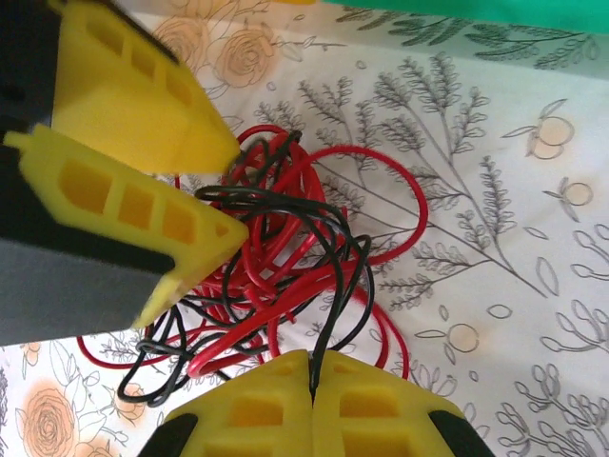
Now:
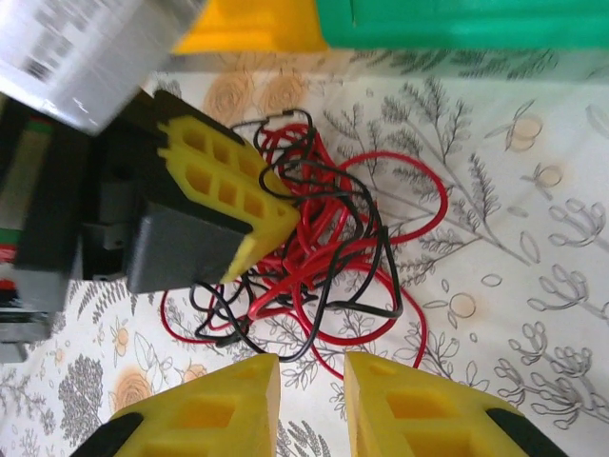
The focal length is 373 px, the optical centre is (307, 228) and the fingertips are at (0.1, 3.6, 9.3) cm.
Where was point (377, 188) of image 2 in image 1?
[366, 187]
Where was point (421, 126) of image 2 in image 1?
[424, 115]
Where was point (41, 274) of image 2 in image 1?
out of view
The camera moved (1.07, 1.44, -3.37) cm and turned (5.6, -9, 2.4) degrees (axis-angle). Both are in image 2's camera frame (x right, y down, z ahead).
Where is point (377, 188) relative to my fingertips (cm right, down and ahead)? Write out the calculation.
In image 1: (366, 187)
Lens distortion: small
With the camera's turn undone = (366, 187) rotated by (-5.6, 9, -2.4) degrees = (426, 219)
Shift in x = 426 - 377 = 49 px
Pixels from centre = 426 - 307 = 119 px
Depth = (focal length * move right - pixels from centre * move ahead) / shift = (373 * 1.07 - 119 * (-3.37)) / 49 = (399.11 - (-401.03)) / 49 = 800.14 / 49 = 16.3 cm
Right of the camera = (x - centre x) * depth / focal length = (377 - 307) * 16.3 / 373 = 3.1 cm
Down from the camera = (y - centre y) * depth / focal length = (188 - 228) * 16.3 / 373 = -1.7 cm
Offset = (right, down, depth) - fingertips = (3.1, -1.7, 16.3) - (0.1, 3.6, 9.3) = (3.0, -5.3, 7.0) cm
Would closing now pinch that exact spot? no
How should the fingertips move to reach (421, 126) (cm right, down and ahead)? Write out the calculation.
In image 1: (424, 115)
Lens distortion: small
With the camera's turn undone = (424, 115) rotated by (-5.6, 9, -2.4) degrees = (484, 142)
Shift in x = 484 - 421 = 63 px
Pixels from centre = 484 - 307 = 177 px
Depth = (focal length * move right - pixels from centre * move ahead) / shift = (373 * 1.07 - 177 * (-3.37)) / 63 = (399.11 - (-596.49)) / 63 = 995.6 / 63 = 15.8 cm
Right of the camera = (x - centre x) * depth / focal length = (421 - 307) * 15.8 / 373 = 4.8 cm
Down from the camera = (y - centre y) * depth / focal length = (126 - 228) * 15.8 / 373 = -4.3 cm
Offset = (right, down, depth) - fingertips = (4.8, -4.3, 15.8) - (0.1, 3.6, 9.3) = (4.7, -7.9, 6.5) cm
Would closing now pinch that exact spot? no
